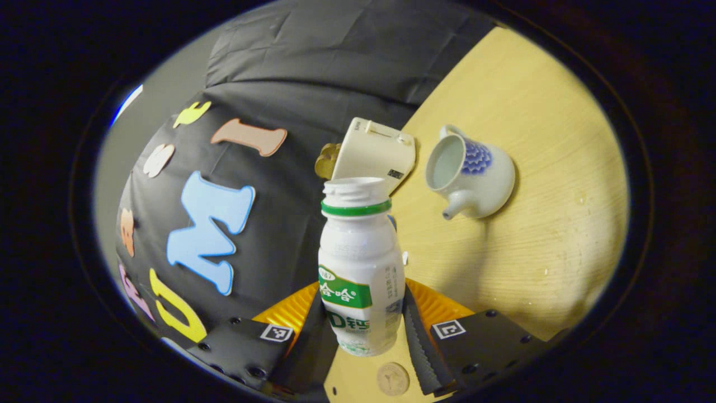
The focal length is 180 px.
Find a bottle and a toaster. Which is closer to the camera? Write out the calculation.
Bottle: at (361, 263), depth ≈ 8.7 cm
Toaster: at (375, 157), depth ≈ 35.7 cm
Compare the depths: 8.7 < 35.7
Closer: bottle
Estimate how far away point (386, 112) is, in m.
0.51
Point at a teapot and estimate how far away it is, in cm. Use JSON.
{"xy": [470, 173], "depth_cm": 12.2}
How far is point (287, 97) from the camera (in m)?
0.57
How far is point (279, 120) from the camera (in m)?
0.60
